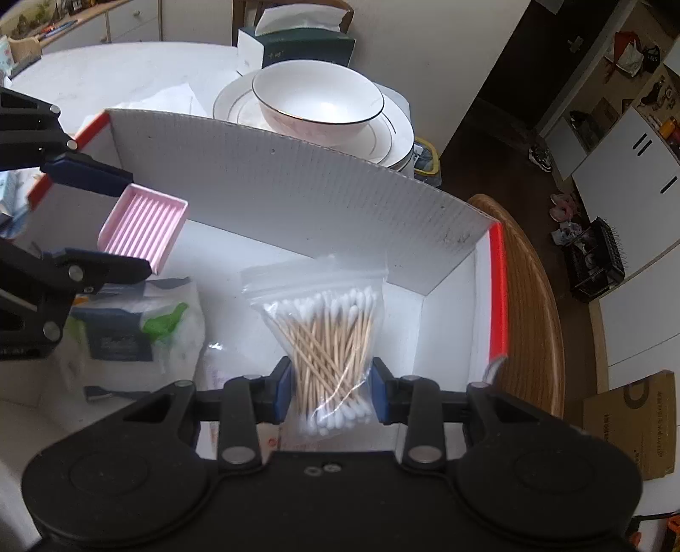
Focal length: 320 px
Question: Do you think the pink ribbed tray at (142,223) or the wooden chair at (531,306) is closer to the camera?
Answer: the pink ribbed tray

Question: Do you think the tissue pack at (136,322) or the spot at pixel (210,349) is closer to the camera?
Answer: the tissue pack at (136,322)

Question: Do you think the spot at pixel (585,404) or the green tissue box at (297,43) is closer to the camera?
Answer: the green tissue box at (297,43)

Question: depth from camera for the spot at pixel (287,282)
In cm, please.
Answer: 14.0 cm

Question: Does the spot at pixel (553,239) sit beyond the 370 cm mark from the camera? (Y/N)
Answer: N

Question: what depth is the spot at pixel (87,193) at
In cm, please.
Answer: 16.8 cm

